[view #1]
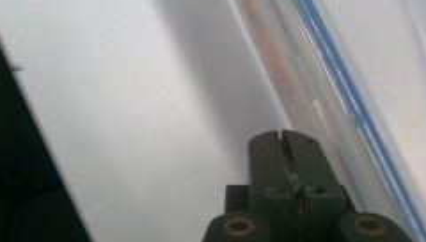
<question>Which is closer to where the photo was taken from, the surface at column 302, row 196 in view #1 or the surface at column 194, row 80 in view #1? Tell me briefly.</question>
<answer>Closer: the surface at column 302, row 196 in view #1</answer>
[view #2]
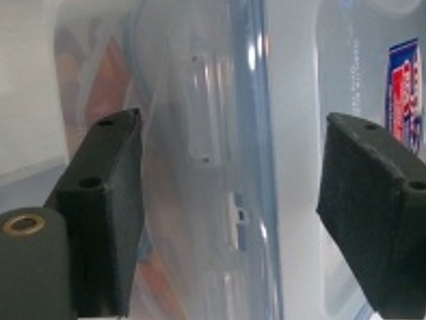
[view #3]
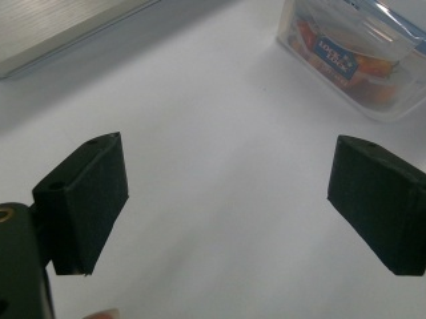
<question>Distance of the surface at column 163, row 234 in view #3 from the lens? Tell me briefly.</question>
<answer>Maybe 159 mm.</answer>
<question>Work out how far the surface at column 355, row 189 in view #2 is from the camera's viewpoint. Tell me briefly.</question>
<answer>About 95 mm from the camera.</answer>
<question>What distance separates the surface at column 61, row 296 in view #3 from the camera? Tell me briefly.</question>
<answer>Approximately 143 mm.</answer>
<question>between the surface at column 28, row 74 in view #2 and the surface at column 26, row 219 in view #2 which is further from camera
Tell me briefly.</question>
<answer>The surface at column 28, row 74 in view #2 is more distant.</answer>
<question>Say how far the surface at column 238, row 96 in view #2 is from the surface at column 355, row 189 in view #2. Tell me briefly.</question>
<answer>I'd say 30 mm.</answer>
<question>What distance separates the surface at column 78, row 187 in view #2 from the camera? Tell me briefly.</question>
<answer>I'd estimate 78 mm.</answer>
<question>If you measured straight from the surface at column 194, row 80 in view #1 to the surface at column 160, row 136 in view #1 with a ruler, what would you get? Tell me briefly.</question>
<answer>That's roughly 28 mm.</answer>
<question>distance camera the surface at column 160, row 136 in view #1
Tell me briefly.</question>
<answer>Maybe 162 mm.</answer>
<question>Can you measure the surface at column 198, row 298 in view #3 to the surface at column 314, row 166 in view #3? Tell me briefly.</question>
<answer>104 mm or so.</answer>
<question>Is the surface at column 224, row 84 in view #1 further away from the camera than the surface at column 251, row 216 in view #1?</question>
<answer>yes</answer>
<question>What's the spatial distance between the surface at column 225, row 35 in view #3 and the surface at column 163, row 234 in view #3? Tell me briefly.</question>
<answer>Straight line: 169 mm.</answer>
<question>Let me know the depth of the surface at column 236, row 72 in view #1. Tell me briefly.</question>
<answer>I'd say 168 mm.</answer>
